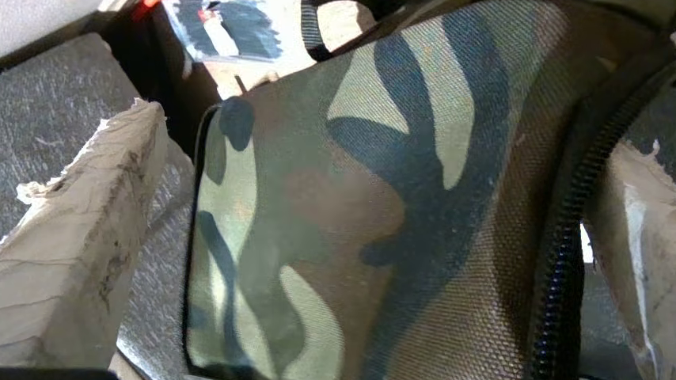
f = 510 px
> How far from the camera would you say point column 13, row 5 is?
I'd estimate 15.5 inches.
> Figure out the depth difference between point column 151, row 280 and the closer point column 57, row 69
About 3.7 inches.
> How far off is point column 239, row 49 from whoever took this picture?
Point column 239, row 49 sits about 23.9 inches away.
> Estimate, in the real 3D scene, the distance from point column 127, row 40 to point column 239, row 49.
My estimate is 7.7 inches.
